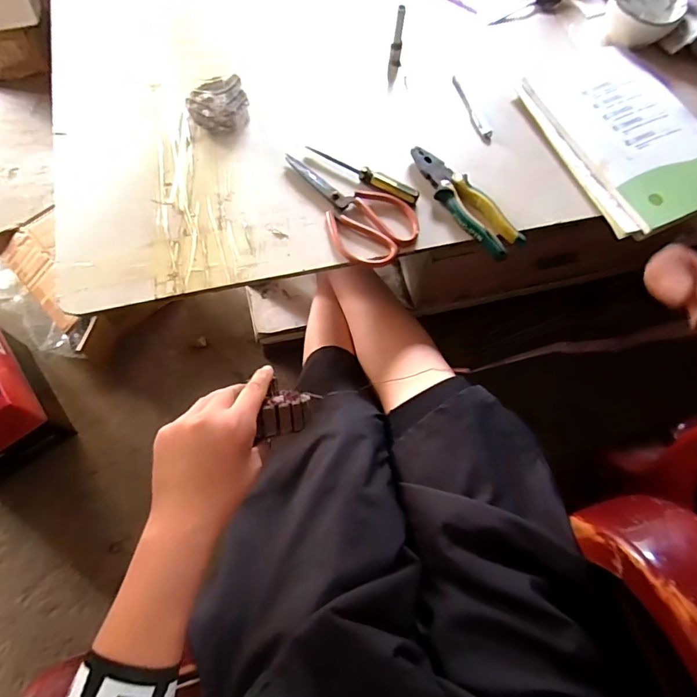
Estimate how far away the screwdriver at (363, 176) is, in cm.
60.2
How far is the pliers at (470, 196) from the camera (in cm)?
60.4
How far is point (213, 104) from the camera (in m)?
0.615
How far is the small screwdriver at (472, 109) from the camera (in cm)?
67.5
